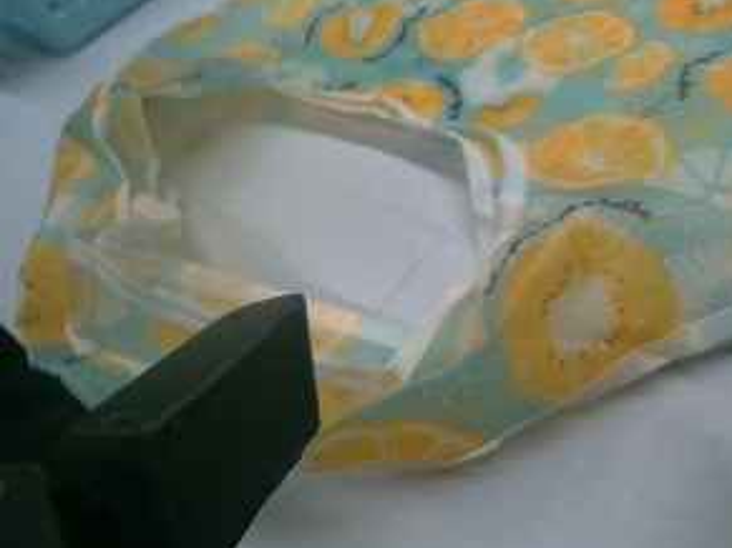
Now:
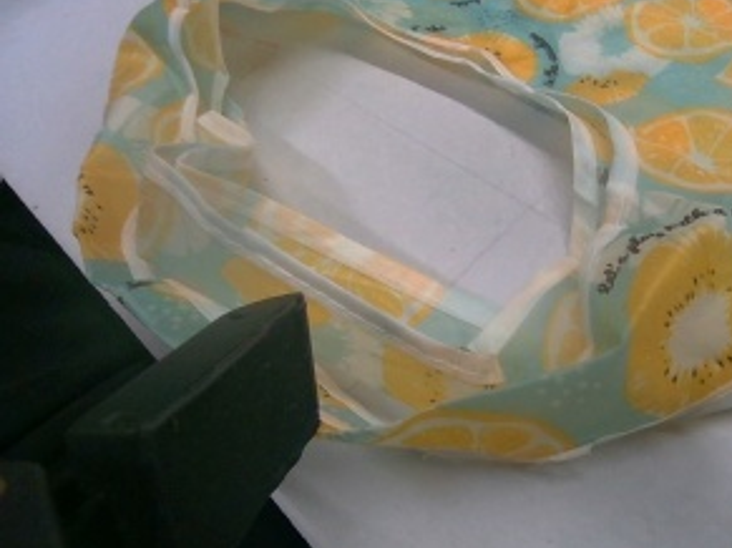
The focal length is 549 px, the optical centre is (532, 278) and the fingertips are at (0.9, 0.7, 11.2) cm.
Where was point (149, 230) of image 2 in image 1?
[79, 308]
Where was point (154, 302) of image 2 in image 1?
[89, 373]
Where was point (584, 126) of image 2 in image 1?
[478, 150]
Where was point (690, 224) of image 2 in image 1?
[562, 220]
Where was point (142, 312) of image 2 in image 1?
[76, 384]
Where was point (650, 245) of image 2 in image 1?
[525, 244]
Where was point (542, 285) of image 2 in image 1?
[450, 300]
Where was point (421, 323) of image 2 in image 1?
[343, 353]
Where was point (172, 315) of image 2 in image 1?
[105, 382]
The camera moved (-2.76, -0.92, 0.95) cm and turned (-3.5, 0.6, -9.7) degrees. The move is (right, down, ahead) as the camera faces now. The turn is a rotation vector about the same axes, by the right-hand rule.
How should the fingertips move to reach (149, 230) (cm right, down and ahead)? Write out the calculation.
Same point in image 1: (79, 308)
Lens distortion: small
Without the rotation = (79, 308) rotated by (3.5, -0.6, 9.7) degrees = (72, 197)
Disparity in x = 72 - 149 = -77 px
Pixels from centre = 72 - 532 = -460 px
Depth = (focal length × move right - pixels from centre × move ahead) / disparity = (549 × (-2.76) - (-460) × 0.95) / (-77) = (-1515.24 - (-437)) / (-77) = -1078.24 / (-77) = 14.0 cm
Right of the camera = (x - centre x) × depth / focal length = (149 - 532) × 14.0 / 549 = -9.8 cm
Down from the camera = (y - centre y) × depth / focal length = (230 - 278) × 14.0 / 549 = -1.2 cm
Offset = (right, down, depth) - fingertips = (-9.8, -1.2, 14.0) - (0.9, 0.7, 11.2) = (-10.7, -1.9, 2.8) cm
Between the fingers? no
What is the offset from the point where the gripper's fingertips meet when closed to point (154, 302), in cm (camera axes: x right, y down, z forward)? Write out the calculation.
Same point in image 1: (89, 373)
Lens distortion: small
Without the rotation = (89, 373) rotated by (3.5, -0.6, 9.7) degrees = (75, 263)
Disparity in x = 75 - 154 = -79 px
Pixels from centre = 75 - 532 = -457 px
Depth = (focal length × move right - pixels from centre × move ahead) / disparity = (549 × (-2.76) - (-457) × 0.95) / (-79) = (-1515.24 - (-434.15)) / (-79) = -1081.09 / (-79) = 13.7 cm
Right of the camera = (x - centre x) × depth / focal length = (154 - 532) × 13.7 / 549 = -9.4 cm
Down from the camera = (y - centre y) × depth / focal length = (302 - 278) × 13.7 / 549 = 0.6 cm
Offset = (right, down, depth) - fingertips = (-9.4, 0.6, 13.7) - (0.9, 0.7, 11.2) = (-10.3, -0.1, 2.5) cm
Between the fingers? no
